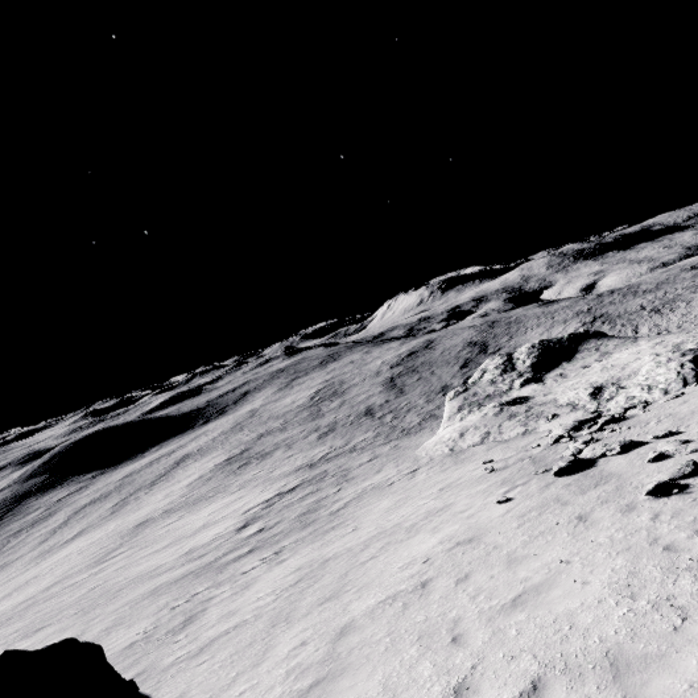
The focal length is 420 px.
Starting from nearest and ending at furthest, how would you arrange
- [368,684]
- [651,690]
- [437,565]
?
[651,690]
[368,684]
[437,565]

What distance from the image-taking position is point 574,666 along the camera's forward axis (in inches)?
221

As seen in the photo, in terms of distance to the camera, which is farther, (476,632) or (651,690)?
(476,632)

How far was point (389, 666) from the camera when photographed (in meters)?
7.45

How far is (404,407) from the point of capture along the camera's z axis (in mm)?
58941

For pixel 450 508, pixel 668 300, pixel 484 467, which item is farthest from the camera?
pixel 668 300

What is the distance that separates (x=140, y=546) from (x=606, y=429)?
35409 millimetres

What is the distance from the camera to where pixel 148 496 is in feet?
213

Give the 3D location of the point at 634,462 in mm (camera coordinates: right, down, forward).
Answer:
(8551, 3452, 12490)

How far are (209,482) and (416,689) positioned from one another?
181ft

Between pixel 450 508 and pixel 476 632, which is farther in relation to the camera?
pixel 450 508

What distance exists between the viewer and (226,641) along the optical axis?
11722 mm

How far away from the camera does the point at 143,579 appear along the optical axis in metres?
24.2

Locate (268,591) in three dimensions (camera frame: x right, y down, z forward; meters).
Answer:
(-2.77, 8.46, 14.57)

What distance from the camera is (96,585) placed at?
27442 millimetres

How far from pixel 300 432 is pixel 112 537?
27.8 m

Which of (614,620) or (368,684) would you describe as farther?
(368,684)

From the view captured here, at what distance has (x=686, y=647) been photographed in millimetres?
5184

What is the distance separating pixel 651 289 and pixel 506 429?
63.5m

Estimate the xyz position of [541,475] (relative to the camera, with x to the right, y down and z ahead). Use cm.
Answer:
(708, 471, 1534)

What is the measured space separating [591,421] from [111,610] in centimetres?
2604

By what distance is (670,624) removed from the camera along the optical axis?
5.65 m

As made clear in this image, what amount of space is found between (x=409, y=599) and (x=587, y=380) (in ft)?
93.4
